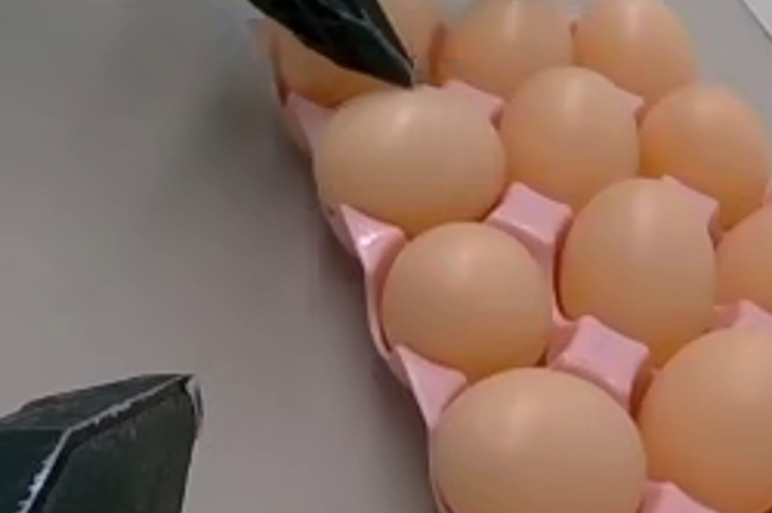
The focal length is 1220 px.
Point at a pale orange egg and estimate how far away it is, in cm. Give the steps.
Position in the image: (569, 122)
Endpoints: (505, 143), (634, 131)
Size in pixels = sqrt((634 - 505)**2 + (143 - 131)**2) = 130 px
Real size ~ 3.6 cm
Distance from the camera = focal length * real size / size in pixels = 1220 * 3.6 / 130 = 33.8 cm
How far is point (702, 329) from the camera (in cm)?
29.4
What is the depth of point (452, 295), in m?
0.264
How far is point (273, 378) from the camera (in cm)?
29.4
